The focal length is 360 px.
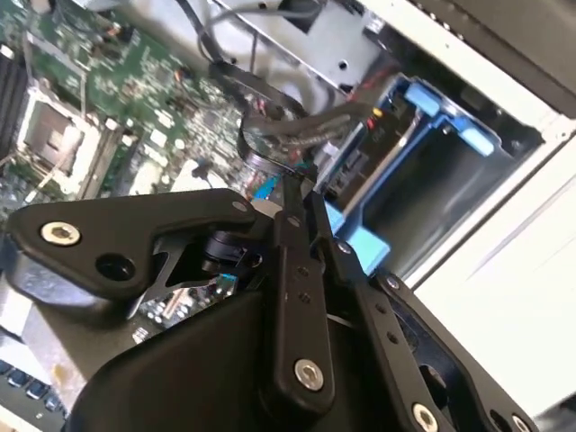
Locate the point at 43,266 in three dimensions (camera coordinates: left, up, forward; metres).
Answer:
(0.045, -0.010, 0.065)

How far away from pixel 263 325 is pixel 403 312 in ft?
0.165

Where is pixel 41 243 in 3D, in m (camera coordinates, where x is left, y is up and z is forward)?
(0.047, -0.006, 0.068)

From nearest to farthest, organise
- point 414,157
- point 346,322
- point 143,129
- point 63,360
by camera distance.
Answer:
1. point 63,360
2. point 346,322
3. point 414,157
4. point 143,129

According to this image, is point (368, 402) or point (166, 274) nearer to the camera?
point (368, 402)

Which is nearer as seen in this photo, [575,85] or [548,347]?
[575,85]

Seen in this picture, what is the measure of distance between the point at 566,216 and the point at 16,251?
385 millimetres

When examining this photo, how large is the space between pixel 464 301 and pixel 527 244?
0.264ft

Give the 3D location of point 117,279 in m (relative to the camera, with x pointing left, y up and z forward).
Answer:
(0.035, -0.013, 0.073)

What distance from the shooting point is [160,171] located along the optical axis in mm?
355

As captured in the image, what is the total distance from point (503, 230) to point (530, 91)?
6.3cm

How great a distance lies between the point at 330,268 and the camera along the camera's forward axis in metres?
0.118

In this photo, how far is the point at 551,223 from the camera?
31.6cm

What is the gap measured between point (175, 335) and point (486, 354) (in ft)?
1.320

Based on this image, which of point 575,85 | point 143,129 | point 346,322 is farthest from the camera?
point 143,129

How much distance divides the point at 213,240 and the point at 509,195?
13.6cm

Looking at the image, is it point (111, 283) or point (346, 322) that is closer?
point (111, 283)

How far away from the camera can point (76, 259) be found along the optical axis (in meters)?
0.069

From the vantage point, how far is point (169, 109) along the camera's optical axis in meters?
0.333

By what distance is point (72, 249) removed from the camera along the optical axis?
7.0cm

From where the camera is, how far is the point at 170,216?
9.4 centimetres

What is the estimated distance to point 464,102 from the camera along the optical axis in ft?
0.522

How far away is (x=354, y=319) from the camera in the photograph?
0.096 metres
